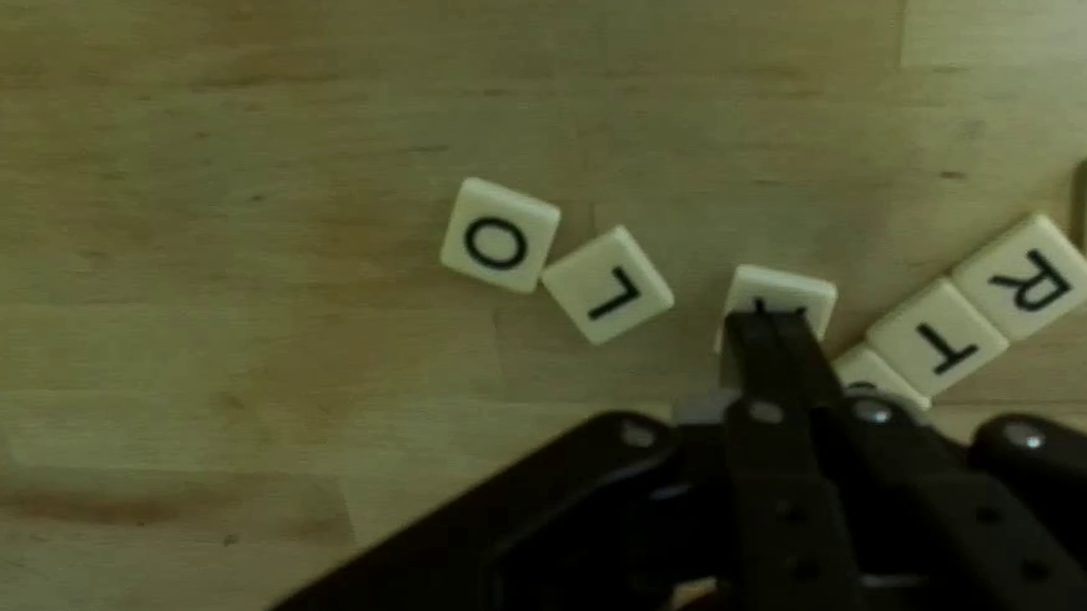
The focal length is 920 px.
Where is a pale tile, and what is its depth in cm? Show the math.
Location: (607, 286)
Edge pixels: (566, 311), (651, 263)
Apparent size = sqrt((651 - 566)^2 + (311 - 263)^2) = 98 px
True size ≈ 1.9 cm
Depth = focal length * true size / apparent size = 920 * 1.9 / 98 = 17.8 cm
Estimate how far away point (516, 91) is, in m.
0.16
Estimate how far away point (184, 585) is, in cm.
23.8
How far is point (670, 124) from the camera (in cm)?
15.7
